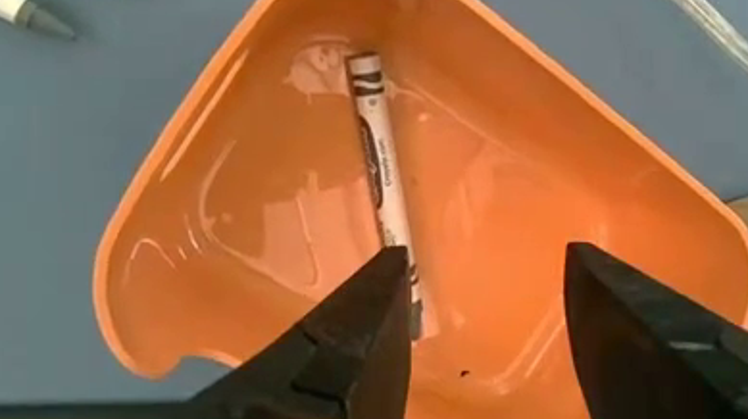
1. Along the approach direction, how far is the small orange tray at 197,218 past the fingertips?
0.066 m.
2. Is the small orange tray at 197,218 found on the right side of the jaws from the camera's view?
No
